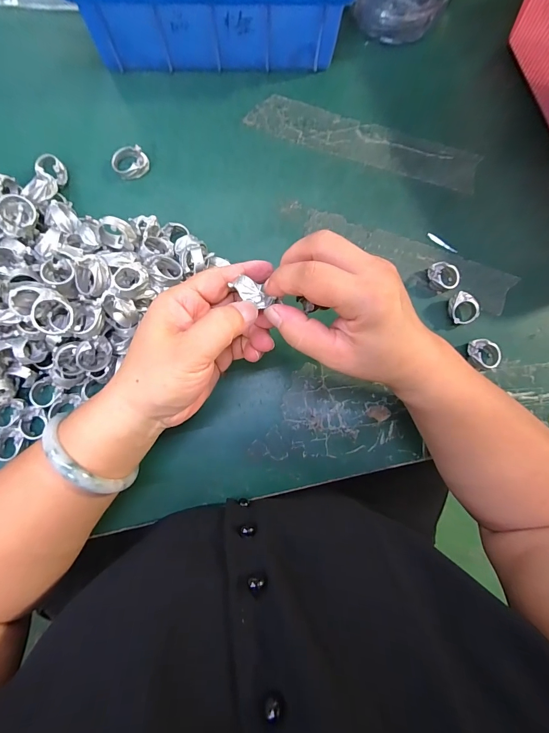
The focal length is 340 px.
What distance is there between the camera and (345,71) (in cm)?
34.0

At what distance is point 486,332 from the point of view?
0.312m

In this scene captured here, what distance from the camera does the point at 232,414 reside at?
0.300 m

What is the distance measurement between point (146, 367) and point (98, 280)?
10.0 centimetres

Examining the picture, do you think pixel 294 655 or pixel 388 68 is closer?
pixel 294 655

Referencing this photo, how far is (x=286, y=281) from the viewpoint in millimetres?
200

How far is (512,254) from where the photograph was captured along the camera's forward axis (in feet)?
1.076

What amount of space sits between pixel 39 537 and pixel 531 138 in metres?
0.534

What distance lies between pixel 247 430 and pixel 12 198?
267mm

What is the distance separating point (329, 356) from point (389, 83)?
1.042 ft

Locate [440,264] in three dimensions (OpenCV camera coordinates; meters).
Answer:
(0.152, -0.093, 0.309)

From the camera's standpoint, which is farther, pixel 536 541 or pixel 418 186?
pixel 418 186

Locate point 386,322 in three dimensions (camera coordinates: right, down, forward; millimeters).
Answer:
(64, -25, 192)

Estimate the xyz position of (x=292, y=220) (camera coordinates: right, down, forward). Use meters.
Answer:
(0.017, -0.139, 0.322)

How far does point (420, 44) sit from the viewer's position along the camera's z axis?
0.347 meters

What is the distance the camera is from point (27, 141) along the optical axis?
323mm

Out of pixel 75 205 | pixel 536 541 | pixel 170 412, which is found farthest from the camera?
pixel 75 205

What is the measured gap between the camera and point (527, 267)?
1.071 feet

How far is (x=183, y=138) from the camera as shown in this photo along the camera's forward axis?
328 mm

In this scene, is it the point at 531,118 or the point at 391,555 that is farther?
the point at 531,118

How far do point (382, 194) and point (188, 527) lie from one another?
33.8 centimetres

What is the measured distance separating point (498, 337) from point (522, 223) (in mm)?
119

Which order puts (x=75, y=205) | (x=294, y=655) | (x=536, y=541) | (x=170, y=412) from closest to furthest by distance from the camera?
1. (x=294, y=655)
2. (x=170, y=412)
3. (x=536, y=541)
4. (x=75, y=205)
